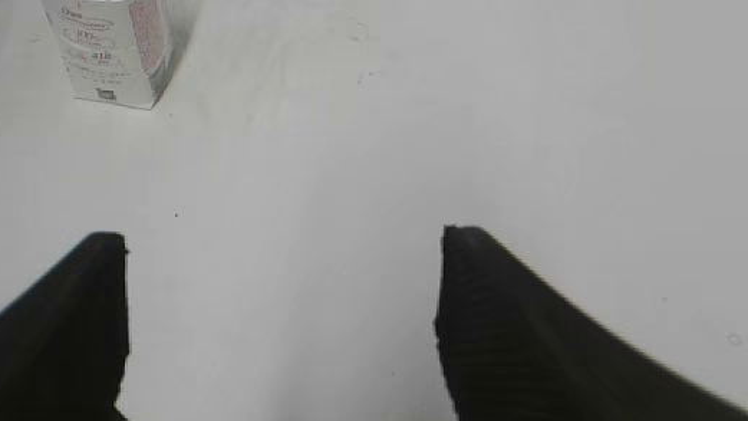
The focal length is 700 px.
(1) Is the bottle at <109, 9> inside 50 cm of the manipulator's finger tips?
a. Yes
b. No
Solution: a
